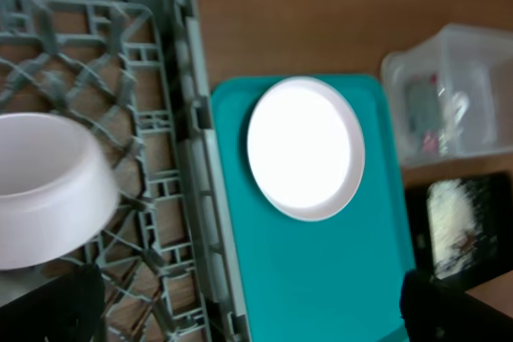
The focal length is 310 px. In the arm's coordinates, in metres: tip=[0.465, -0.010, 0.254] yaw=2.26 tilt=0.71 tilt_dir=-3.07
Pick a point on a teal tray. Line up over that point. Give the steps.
Teal tray: pixel (323, 268)
Going straight down, the gripper lands at: (142, 225)
Error right in the picture ≈ 0.241 m
Error up in the picture ≈ -0.065 m
Picture right, in the arm's axes = (cos(yaw), sin(yaw)) = (cos(2.26), sin(2.26)) = (-0.636, 0.772)
Picture up, in the arm's axes = (-sin(yaw), cos(yaw)) = (-0.772, -0.636)
Move = error right × picture right + error up × picture up = 0.241 × (-0.636, 0.772) + (-0.065) × (-0.772, -0.636) = (-0.103, 0.227) m
New position = tip + move = (0.465, -0.010) + (-0.103, 0.227) = (0.362, 0.217) m
Distance to move = √((-0.103)² + 0.227²) = 0.249 m
Lined up before the move (within 0.02 m)? 0.249 ≥ 0.02, so no
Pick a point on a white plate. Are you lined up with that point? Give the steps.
White plate: pixel (306, 144)
Going straight down, the gripper lands at: (142, 225)
Error right in the picture ≈ 0.205 m
Error up in the picture ≈ 0.103 m
Picture right, in the arm's axes = (cos(yaw), sin(yaw)) = (cos(2.26), sin(2.26)) = (-0.636, 0.772)
Picture up, in the arm's axes = (-sin(yaw), cos(yaw)) = (-0.772, -0.636)
Move = error right × picture right + error up × picture up = 0.205 × (-0.636, 0.772) + 0.103 × (-0.772, -0.636) = (-0.210, 0.093) m
New position = tip + move = (0.465, -0.010) + (-0.210, 0.093) = (0.255, 0.083) m
Distance to move = √((-0.210)² + 0.093²) = 0.230 m
Lined up (within 0.02 m)? 0.230 ≥ 0.02, so no
